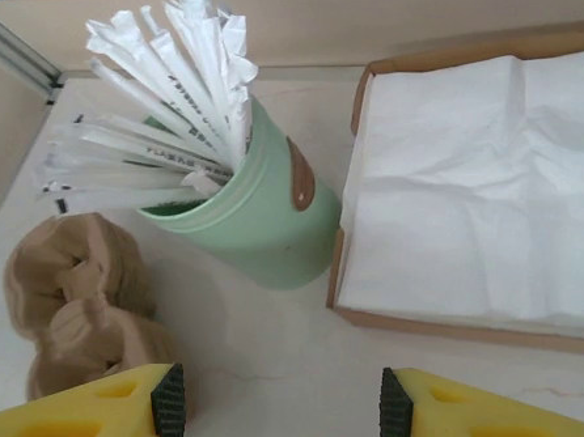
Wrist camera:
(1) Which side of the frame, right or left, is free of the napkin tray seen at [487, 331]?
1. left
2. right
Solution: 1.
(2) Suppose the napkin tray seen at [487, 331] gets bumped leftward in the photo. Does that move it toward the centre?
1. yes
2. no
Solution: 1.
